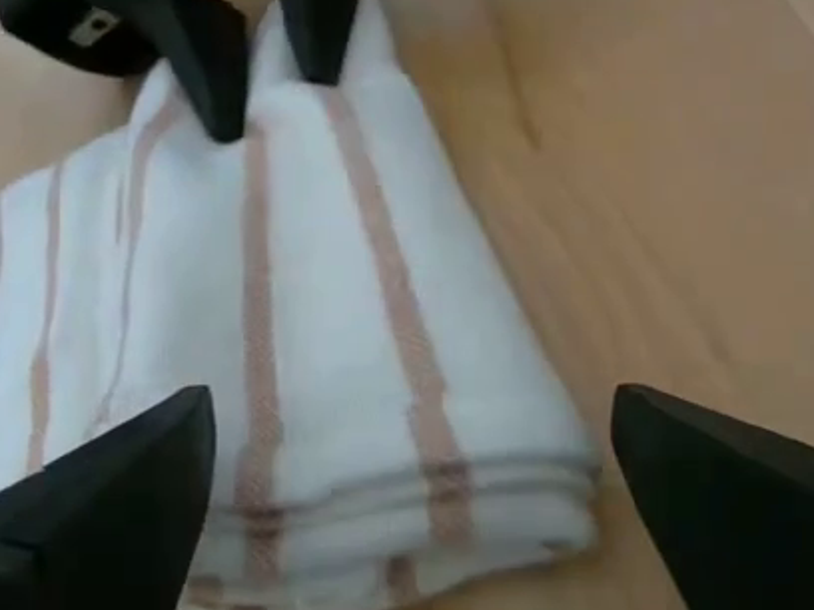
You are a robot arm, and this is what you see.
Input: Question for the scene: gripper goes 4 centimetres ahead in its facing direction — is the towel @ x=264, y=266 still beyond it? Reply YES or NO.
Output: YES
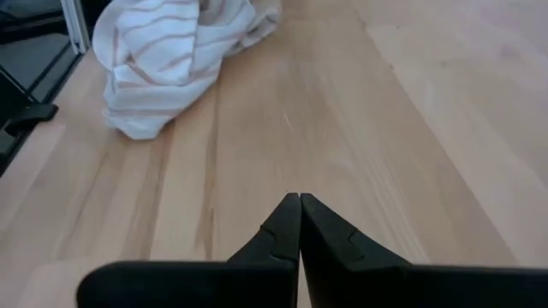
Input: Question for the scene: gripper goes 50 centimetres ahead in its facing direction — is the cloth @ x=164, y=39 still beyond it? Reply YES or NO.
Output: NO
